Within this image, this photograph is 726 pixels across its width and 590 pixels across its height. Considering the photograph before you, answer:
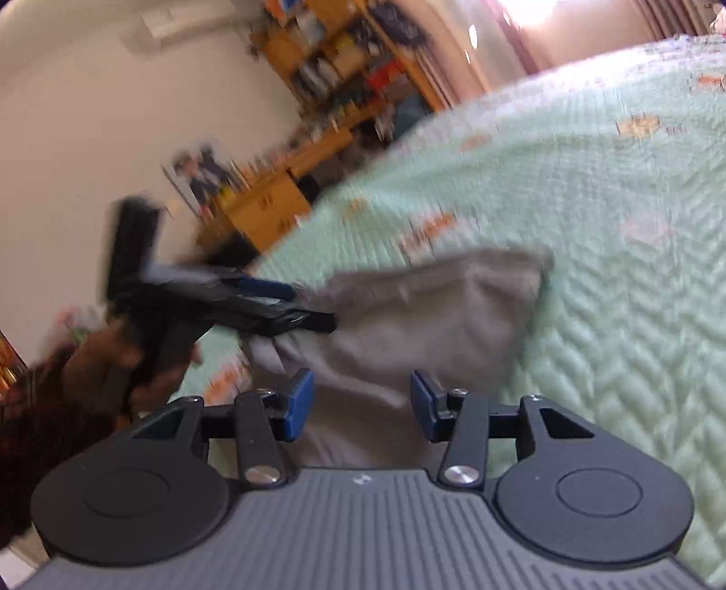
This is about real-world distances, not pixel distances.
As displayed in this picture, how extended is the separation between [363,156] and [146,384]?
235.2cm

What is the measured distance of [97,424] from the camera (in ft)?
0.775

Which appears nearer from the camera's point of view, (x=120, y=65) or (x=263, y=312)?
(x=263, y=312)

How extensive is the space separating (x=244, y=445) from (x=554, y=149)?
51.5 centimetres

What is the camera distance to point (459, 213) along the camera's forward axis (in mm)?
417

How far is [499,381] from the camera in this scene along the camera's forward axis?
0.180m

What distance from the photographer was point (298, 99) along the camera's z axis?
2.461 meters

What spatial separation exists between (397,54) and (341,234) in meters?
1.908

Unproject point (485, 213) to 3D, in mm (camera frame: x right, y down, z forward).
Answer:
(142, -95, 372)

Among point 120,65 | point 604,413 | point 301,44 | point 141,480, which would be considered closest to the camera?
point 141,480

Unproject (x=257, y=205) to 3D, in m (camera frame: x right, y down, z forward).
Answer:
(-0.525, -0.437, 1.573)

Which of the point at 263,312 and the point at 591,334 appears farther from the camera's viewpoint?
the point at 263,312

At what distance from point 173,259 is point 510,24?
2.593 meters

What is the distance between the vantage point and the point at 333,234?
694mm

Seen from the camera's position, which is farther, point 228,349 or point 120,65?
point 120,65

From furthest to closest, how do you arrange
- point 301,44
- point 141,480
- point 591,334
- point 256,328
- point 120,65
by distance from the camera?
point 301,44, point 120,65, point 256,328, point 591,334, point 141,480

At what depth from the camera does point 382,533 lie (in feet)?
0.143

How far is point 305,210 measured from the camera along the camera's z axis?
69.05 inches

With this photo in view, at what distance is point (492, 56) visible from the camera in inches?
67.97

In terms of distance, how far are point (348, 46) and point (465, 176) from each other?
2.181 metres

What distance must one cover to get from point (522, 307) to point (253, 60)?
2948 mm

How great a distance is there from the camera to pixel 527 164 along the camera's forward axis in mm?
416

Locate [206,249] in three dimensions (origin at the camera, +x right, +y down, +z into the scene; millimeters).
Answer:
(-927, -266, 1828)
